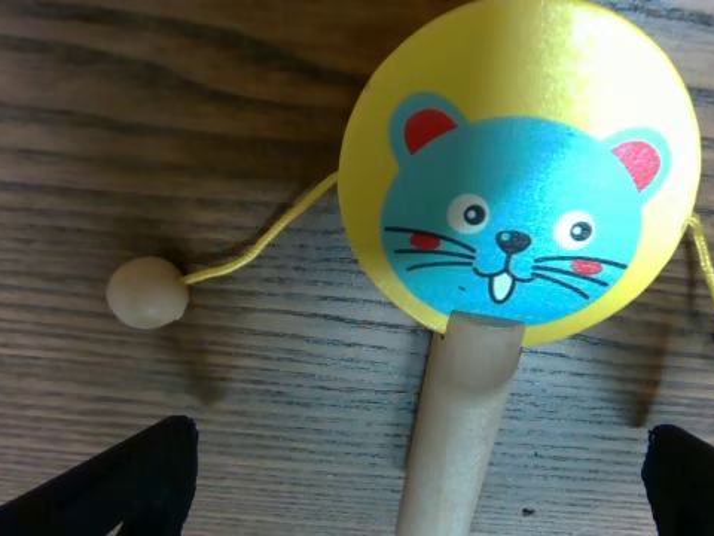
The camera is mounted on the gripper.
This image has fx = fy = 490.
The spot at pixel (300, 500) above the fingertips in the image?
no
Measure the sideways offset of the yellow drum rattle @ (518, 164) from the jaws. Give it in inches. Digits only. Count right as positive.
0.5
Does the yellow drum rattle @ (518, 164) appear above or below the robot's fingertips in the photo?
above
